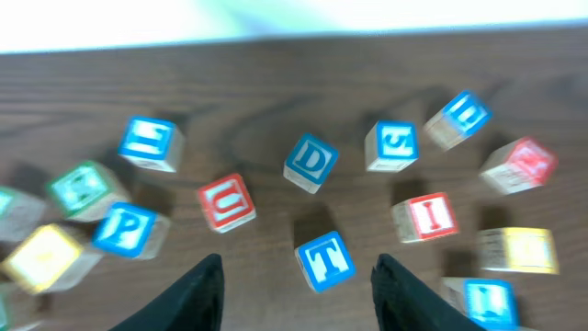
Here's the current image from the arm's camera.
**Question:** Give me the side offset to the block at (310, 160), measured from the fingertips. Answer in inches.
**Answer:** Right: 0.4 in

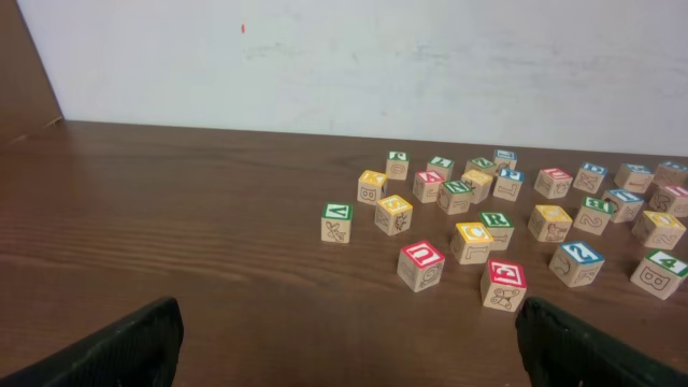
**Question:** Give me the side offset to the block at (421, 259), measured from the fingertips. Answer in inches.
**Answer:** Right: 2.7 in

